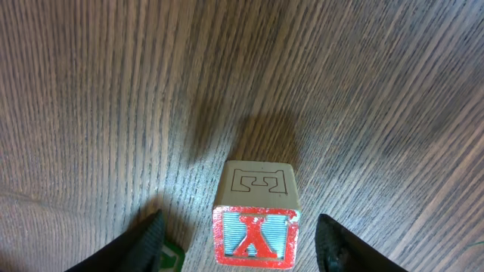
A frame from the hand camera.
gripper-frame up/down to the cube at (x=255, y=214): Up 1.3 centimetres
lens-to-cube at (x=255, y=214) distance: 8.2 centimetres
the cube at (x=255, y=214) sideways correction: Right 0.6 centimetres
